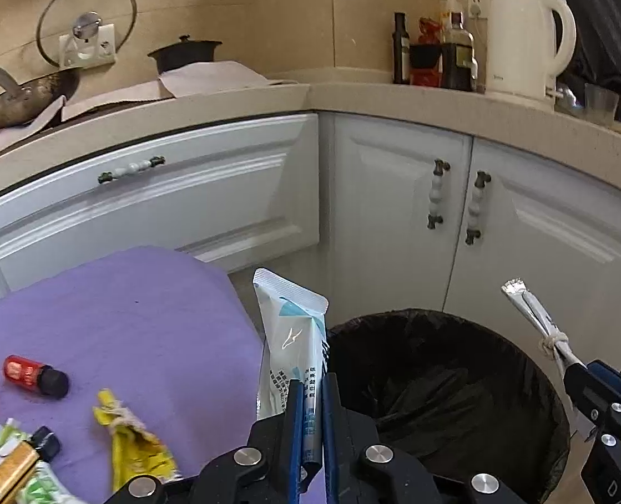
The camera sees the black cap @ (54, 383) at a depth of 17.9 cm.
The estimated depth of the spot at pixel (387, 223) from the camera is 66.8 cm.
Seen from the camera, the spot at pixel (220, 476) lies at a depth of 6.2 cm.
